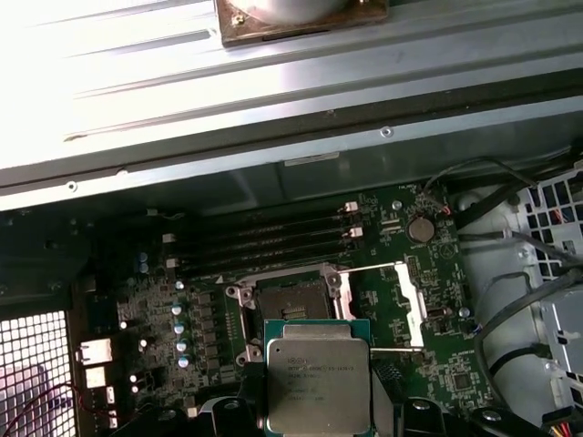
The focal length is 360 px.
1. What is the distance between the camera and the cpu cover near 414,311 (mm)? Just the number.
286
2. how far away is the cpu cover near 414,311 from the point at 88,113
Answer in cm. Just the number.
34.2
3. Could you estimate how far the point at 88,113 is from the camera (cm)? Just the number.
33.7
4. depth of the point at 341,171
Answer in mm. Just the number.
231
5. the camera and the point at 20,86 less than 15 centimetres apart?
no
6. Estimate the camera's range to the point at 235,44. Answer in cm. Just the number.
34.0
